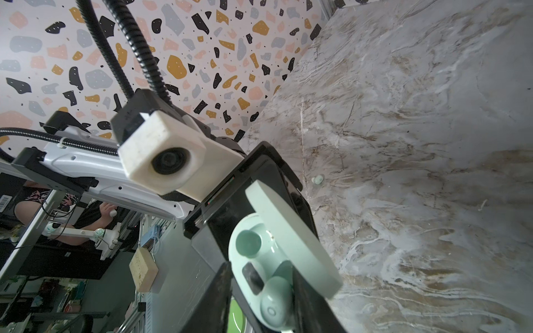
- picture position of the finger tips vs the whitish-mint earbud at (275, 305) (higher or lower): higher
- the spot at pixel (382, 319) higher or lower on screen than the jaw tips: lower
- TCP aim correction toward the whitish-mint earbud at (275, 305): 0.7 centimetres right, 1.0 centimetres down
